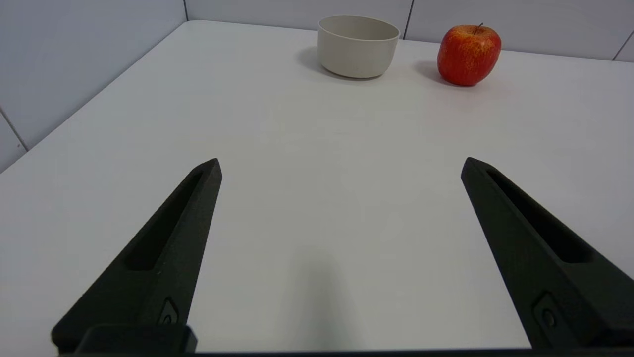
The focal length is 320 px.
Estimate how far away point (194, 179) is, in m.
0.107
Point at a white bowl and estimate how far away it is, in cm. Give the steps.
Location: (355, 51)
Edge pixels: (318, 42), (394, 51)
Span in pixels = sqrt((394 - 318)^2 + (51 - 42)^2) = 77 px
Physical span ≈ 10.0 cm
Depth = focal length * physical span / span in pixels = 320 * 10.0 / 77 = 41.6 cm
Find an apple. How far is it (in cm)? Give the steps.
Location: (469, 50)
Edge pixels: (458, 85), (477, 25)
Span in pixels = sqrt((477 - 458)^2 + (85 - 25)^2) = 63 px
Physical span ≈ 8.1 cm
Depth = focal length * physical span / span in pixels = 320 * 8.1 / 63 = 41.1 cm
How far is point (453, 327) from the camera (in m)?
0.185
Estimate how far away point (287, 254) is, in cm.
21.4
